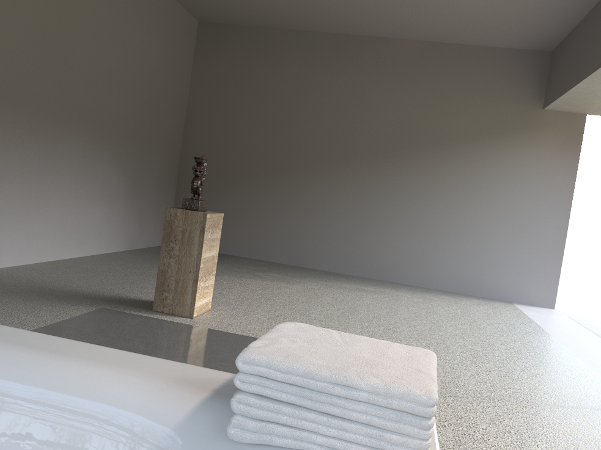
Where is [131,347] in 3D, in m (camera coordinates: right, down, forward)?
(-0.87, 0.63, 2.79)

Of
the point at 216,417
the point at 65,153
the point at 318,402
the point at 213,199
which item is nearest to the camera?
the point at 318,402

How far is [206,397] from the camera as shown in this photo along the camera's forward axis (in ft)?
3.25

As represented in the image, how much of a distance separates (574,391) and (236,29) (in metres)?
5.80

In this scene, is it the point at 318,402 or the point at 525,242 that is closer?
the point at 318,402

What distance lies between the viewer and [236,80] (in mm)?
7082

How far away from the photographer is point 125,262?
210 inches

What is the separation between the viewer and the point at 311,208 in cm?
694

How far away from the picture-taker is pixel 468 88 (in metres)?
6.55

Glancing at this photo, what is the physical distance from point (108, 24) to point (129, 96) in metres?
0.80

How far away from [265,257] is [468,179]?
272 centimetres

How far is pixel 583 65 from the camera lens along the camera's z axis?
5.02 metres

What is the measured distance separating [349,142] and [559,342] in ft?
11.3

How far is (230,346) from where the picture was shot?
3052 millimetres

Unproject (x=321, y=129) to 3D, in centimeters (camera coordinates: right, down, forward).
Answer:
(27, -121, 689)

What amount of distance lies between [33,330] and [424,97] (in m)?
5.25

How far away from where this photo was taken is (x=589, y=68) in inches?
190

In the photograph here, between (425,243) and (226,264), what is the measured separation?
8.02ft

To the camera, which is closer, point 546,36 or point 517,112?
point 546,36

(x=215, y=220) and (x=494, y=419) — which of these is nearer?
(x=494, y=419)

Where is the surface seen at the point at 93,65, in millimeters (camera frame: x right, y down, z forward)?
(-1929, -1490, 5047)

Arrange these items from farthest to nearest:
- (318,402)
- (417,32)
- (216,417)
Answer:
(417,32) > (216,417) > (318,402)

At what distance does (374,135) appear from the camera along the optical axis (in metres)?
6.77
